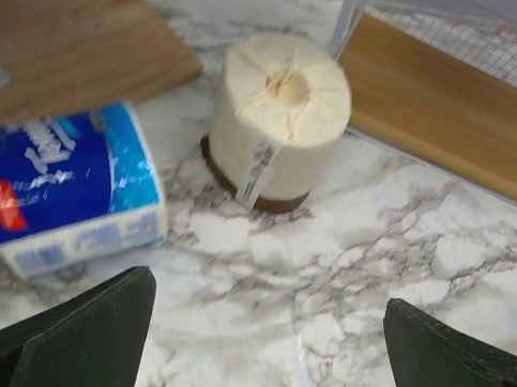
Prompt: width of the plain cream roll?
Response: 0.105 m

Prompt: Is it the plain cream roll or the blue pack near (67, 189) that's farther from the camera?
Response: the plain cream roll

